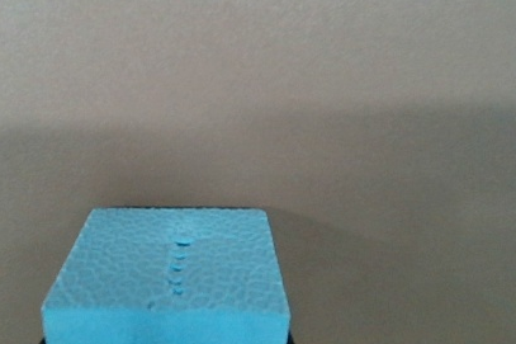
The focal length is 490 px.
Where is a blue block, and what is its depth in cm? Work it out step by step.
Position in the image: (166, 309)
Endpoints: (45, 331), (288, 331)
Apparent size = 288 − 45 = 243 px
Real size ≈ 5.6 cm
Distance = focal length × real size ÷ apparent size = 490 × 5.6 ÷ 243 = 11.3 cm
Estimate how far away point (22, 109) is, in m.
0.17
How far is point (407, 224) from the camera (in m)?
0.18
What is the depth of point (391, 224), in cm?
17.7
